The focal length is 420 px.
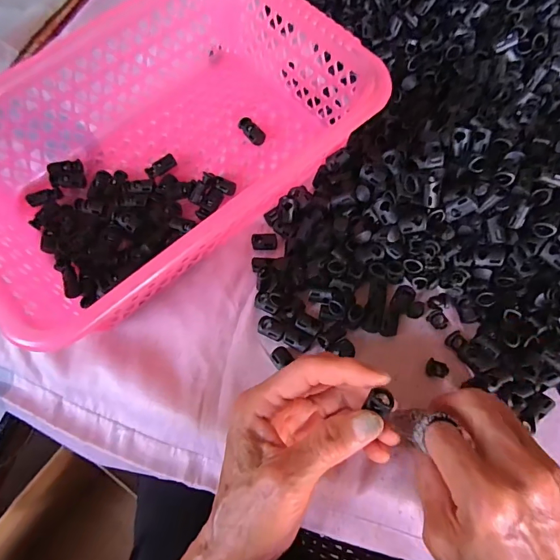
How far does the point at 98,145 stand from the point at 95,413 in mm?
235

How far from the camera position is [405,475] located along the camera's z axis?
25.8cm

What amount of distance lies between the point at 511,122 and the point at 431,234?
0.101 meters

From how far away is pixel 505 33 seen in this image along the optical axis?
32.8cm

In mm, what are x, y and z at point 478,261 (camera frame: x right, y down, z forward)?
(137, -13, 282)

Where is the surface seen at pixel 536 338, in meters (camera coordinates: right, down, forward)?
(0.169, 0.039, 0.269)

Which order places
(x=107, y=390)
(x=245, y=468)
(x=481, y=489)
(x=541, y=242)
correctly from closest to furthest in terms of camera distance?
(x=481, y=489)
(x=245, y=468)
(x=541, y=242)
(x=107, y=390)

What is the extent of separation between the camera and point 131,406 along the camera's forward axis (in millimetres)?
293

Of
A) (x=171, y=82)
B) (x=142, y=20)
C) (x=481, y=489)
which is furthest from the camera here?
(x=171, y=82)

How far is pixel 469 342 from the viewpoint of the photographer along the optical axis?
28.7cm

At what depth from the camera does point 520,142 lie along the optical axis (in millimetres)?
294

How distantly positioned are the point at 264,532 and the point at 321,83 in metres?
0.322

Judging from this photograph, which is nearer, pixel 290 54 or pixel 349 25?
pixel 290 54

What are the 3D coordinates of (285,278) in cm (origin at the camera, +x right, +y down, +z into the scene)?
(0.5, -0.1, 30.9)

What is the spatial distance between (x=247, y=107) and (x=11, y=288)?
248 mm

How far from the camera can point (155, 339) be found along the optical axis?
0.315 metres

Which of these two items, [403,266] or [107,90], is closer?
[403,266]

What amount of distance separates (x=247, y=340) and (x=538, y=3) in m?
0.356

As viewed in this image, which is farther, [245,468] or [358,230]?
[358,230]

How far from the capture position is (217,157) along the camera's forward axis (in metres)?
0.373

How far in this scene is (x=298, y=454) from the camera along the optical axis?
207 millimetres

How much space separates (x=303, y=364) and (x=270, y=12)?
29.7 cm

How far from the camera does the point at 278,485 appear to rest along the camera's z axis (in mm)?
200
